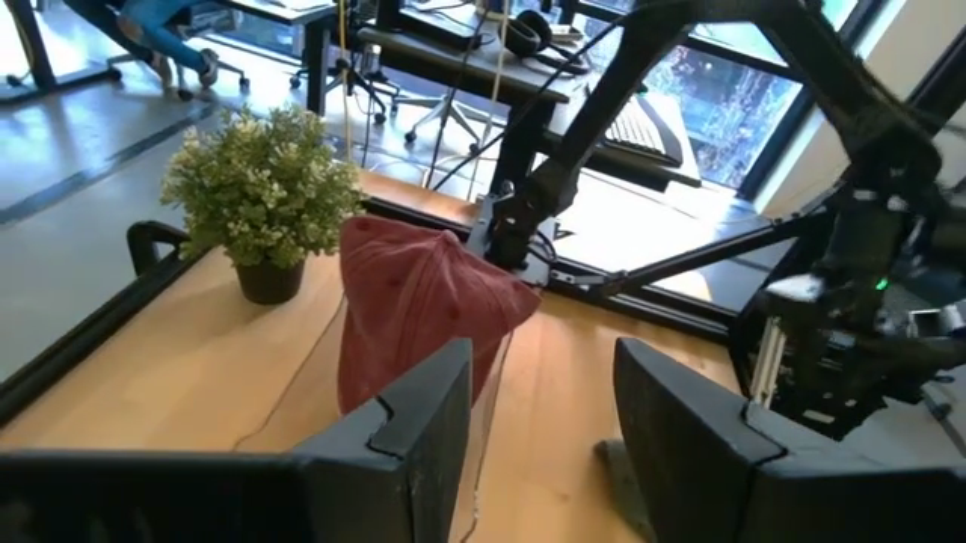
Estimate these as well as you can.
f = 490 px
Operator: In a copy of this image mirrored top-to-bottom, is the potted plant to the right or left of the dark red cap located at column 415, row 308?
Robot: left
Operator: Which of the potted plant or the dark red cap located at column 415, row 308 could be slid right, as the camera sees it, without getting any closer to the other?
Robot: the dark red cap
